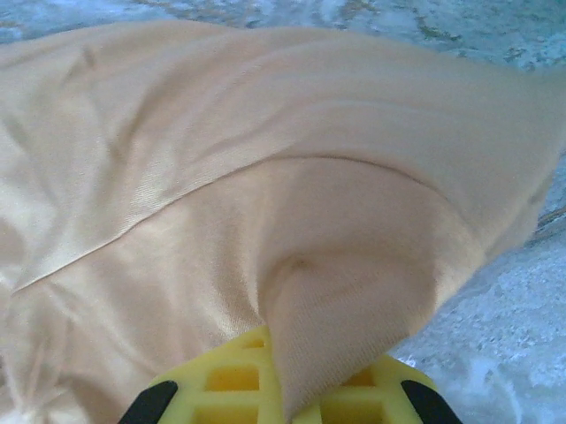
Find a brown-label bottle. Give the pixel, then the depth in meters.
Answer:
Not in the image.
Does this frame include the cloth?
Answer:
Yes.
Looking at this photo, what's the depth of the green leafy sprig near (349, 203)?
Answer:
Not in view.
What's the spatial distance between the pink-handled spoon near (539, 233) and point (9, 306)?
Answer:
Pink-handled spoon not found.
